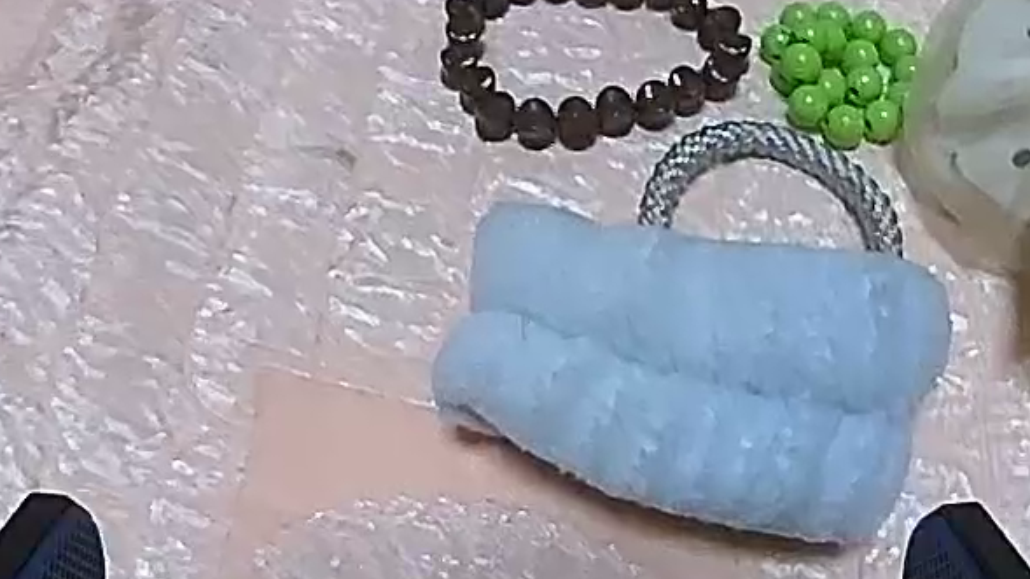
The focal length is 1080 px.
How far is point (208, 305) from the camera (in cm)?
21.8
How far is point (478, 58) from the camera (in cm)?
25.6
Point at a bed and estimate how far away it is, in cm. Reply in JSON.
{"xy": [98, 214], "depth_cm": 23.4}
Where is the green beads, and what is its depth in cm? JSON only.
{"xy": [842, 74], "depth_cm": 24.4}
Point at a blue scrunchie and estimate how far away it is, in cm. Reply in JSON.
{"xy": [693, 389], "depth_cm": 16.9}
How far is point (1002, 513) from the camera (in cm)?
18.2
